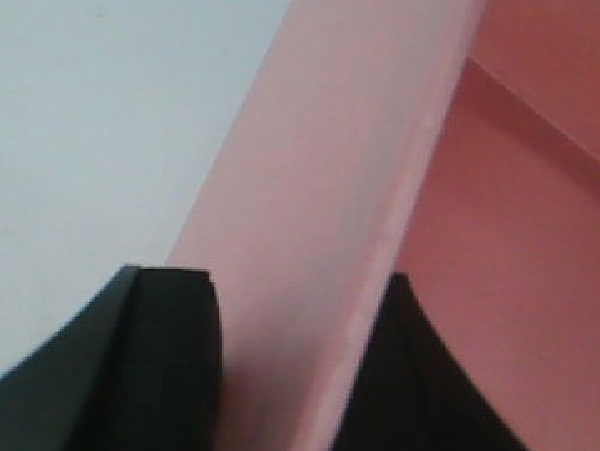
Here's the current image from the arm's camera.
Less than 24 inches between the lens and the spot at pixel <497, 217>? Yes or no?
yes
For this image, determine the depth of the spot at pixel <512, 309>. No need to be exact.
It's roughly 28 centimeters from the lens.
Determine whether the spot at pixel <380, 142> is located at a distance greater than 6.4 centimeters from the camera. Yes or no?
yes
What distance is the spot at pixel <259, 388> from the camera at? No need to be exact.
11 centimeters from the camera.
